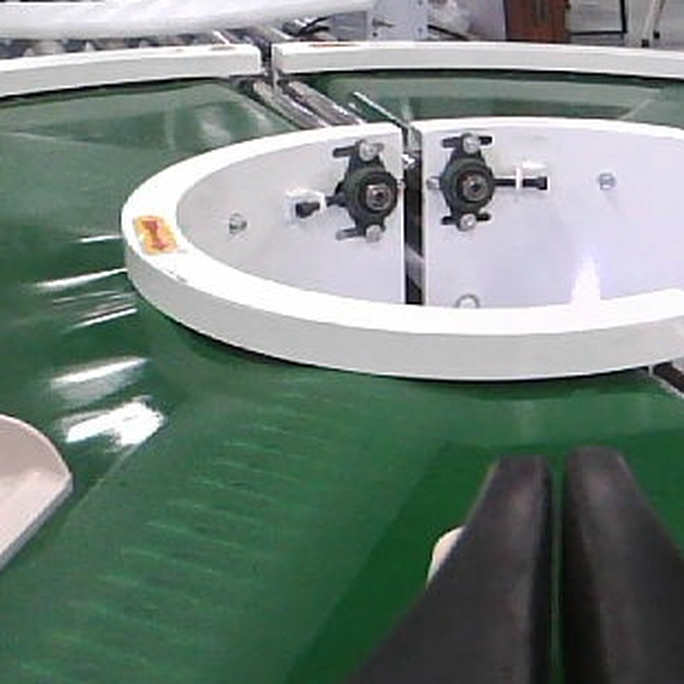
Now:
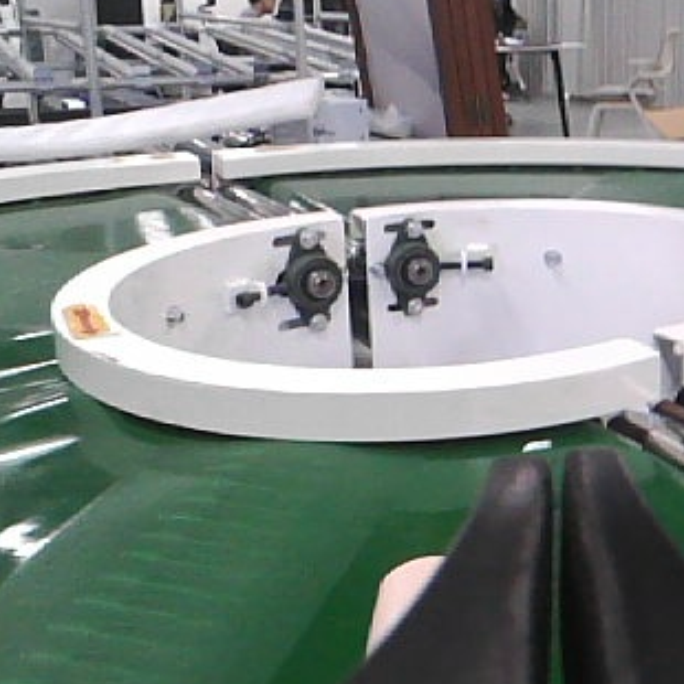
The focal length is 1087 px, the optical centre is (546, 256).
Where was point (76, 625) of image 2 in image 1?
[148, 549]
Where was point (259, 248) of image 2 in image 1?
[319, 158]
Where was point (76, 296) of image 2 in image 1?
[145, 206]
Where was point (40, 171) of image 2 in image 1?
[106, 58]
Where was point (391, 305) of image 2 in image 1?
[445, 218]
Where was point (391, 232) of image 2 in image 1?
[448, 147]
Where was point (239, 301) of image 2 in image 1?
[298, 210]
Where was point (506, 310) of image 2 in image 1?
[558, 228]
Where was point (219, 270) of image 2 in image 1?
[280, 179]
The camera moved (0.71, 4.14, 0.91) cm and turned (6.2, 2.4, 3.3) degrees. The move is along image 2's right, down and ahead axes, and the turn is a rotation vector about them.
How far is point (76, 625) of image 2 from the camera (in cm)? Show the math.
Match in image 1: (148, 549)
Lens distortion: small
Without the rotation = (148, 549) rotated by (-6.2, -2.4, -3.3) degrees = (101, 711)
Parallax in y = 711 - 625 = 86 px
Pixels from centre = 711 - 256 = 455 px
Depth = (focal length * move down - pixels from centre * move ahead) / parallax = (1087 * 4.14 - 455 * 0.91) / 86 = (4500.18 - 414.05) / 86 = 4086.13 / 86 = 47.5 cm
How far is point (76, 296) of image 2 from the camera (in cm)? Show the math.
Match in image 1: (145, 206)
Lens distortion: small
Without the rotation = (145, 206) rotated by (-6.2, -2.4, -3.3) degrees = (93, 349)
Parallax in y = 349 - 296 = 53 px
Pixels from centre = 349 - 256 = 93 px
Depth = (focal length * move down - pixels from centre * move ahead) / parallax = (1087 * 4.14 - 93 * 0.91) / 53 = (4500.18 - 84.63) / 53 = 4415.55 / 53 = 83.3 cm
